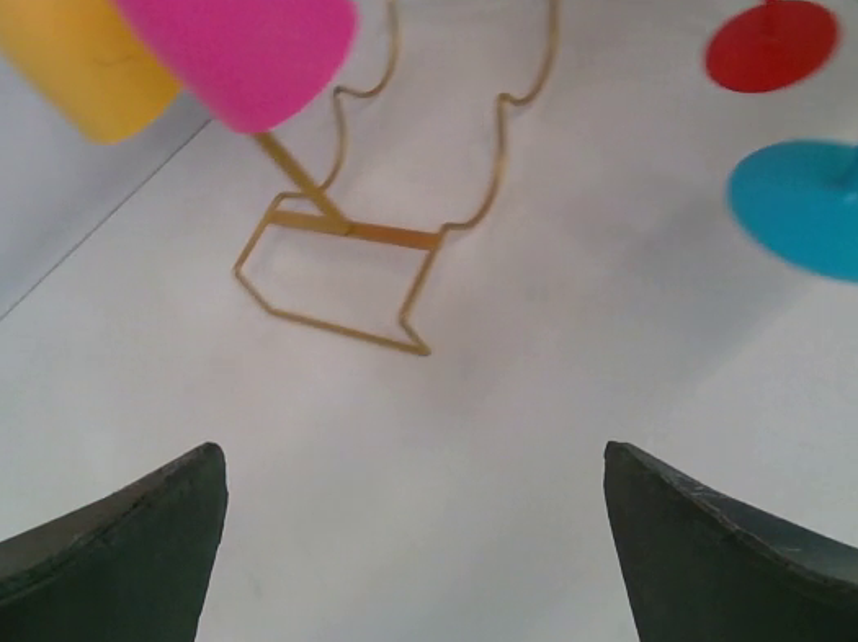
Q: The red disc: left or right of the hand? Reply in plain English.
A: Right, I think.
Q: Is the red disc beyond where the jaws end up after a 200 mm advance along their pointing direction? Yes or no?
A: Yes.
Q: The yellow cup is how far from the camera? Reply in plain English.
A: The camera is 299 mm from the yellow cup.
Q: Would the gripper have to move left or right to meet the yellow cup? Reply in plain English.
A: I'd say left.
